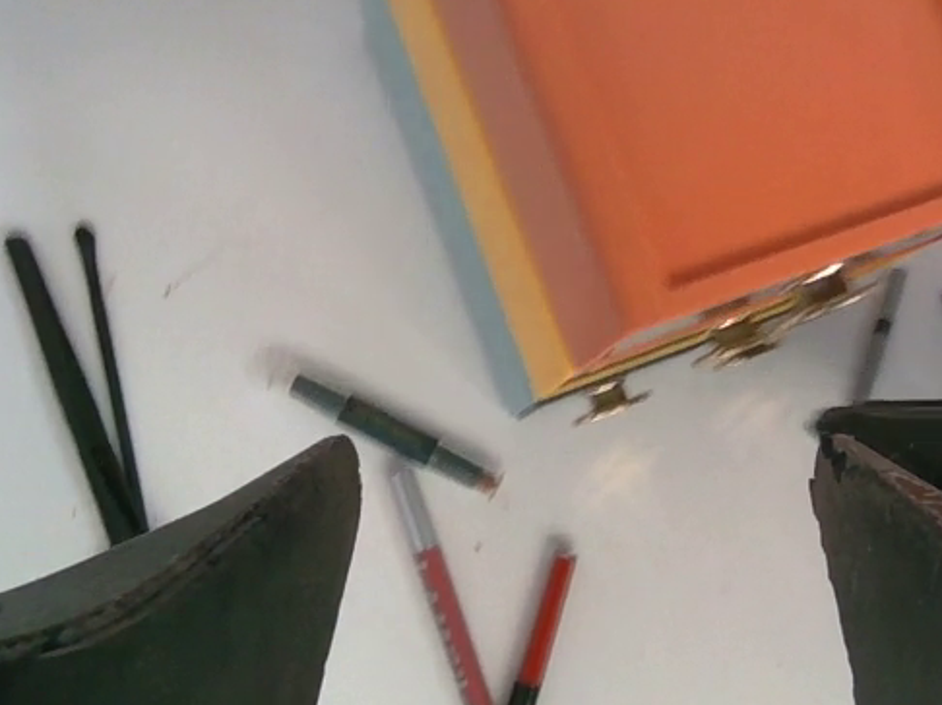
How far is it, along the gripper's heading, from the fingertips to the dark pencil located at (84, 229)? Reply in plain English.
Answer:
Looks like 220 millimetres.
By how much should the gripper move forward to bring its tips level with the gold knob located at (615, 399)? Reply in plain English.
Answer:
About 171 millimetres along the axis.
For the next grasp on the dark pencil located at (84, 229), shift left or shift right? Reply in plain English.
Answer:
I'm going with left.
